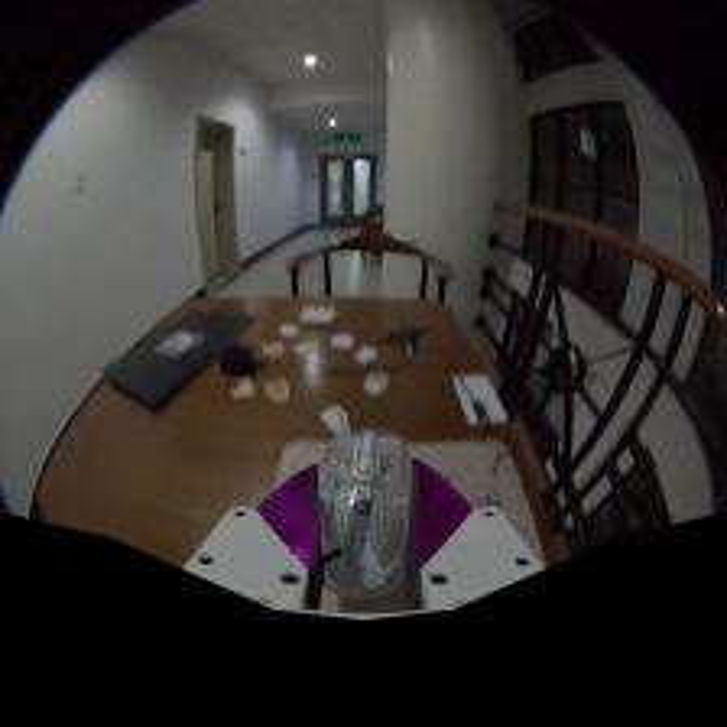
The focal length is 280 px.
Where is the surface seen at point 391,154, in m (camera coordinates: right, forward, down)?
(0.162, 1.363, -1.253)

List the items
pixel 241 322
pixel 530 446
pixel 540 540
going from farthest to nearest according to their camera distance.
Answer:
pixel 530 446 → pixel 241 322 → pixel 540 540

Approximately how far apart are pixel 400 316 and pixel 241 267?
12.510ft

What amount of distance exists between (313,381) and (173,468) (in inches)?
9.34

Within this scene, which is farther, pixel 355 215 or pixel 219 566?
pixel 355 215

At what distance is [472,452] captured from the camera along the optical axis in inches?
12.06

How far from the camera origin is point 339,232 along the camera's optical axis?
6.09m

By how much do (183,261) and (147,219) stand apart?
729 millimetres

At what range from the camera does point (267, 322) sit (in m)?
0.57

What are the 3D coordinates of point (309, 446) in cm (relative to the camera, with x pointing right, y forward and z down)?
(-6.2, 31.1, 9.5)

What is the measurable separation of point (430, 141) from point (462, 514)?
163.5cm

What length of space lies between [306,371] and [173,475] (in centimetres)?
25.3

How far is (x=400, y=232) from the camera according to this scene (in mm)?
1597

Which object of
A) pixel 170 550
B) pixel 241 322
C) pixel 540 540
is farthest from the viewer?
pixel 241 322

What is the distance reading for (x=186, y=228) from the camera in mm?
2206

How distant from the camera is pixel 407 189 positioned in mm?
1392

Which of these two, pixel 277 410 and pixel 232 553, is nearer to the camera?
pixel 232 553

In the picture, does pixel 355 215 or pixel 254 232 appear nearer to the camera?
pixel 254 232

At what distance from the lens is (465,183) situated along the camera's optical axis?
1.16m

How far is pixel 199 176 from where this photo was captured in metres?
2.38

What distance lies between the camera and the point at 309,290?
10.254ft

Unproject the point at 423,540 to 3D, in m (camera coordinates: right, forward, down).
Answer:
(0.023, 0.093, 0.069)

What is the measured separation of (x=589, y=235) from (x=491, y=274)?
862 mm
